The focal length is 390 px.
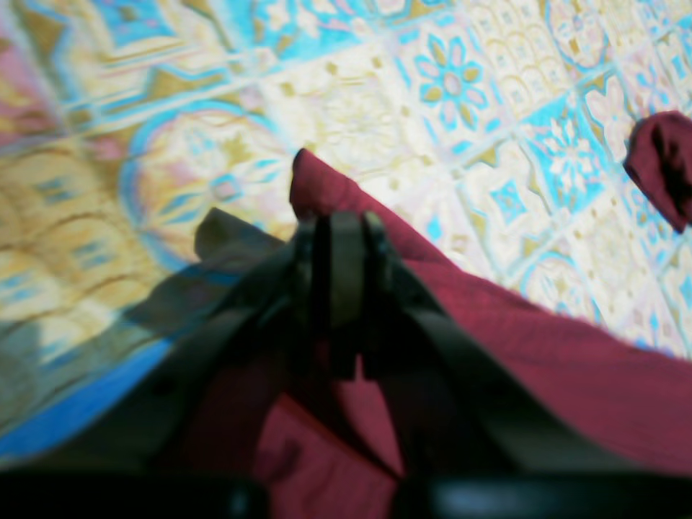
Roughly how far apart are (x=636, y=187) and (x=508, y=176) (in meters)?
0.169

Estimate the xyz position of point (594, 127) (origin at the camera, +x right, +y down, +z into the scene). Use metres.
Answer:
(0.213, -0.114, 0.339)

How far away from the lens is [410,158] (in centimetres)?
24.1

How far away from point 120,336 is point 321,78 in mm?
167

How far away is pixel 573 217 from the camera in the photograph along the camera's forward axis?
30.7cm

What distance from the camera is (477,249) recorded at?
0.255 meters

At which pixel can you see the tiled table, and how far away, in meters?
(375, 94), 0.236 meters

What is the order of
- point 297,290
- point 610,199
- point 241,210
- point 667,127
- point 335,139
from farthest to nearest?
point 667,127 → point 610,199 → point 335,139 → point 241,210 → point 297,290

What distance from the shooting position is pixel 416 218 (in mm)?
235

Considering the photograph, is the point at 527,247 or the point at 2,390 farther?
the point at 527,247

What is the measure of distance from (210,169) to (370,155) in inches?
3.57

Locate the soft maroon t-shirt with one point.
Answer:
(591,367)

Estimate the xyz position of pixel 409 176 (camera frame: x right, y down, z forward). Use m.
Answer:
(0.038, -0.050, 0.238)

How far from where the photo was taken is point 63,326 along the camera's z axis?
0.486 feet

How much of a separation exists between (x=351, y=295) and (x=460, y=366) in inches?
1.40

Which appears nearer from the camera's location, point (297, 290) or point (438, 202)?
point (297, 290)

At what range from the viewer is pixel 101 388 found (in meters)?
0.150

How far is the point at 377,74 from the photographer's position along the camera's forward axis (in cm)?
23.9

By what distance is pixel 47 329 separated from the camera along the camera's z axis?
0.146 m
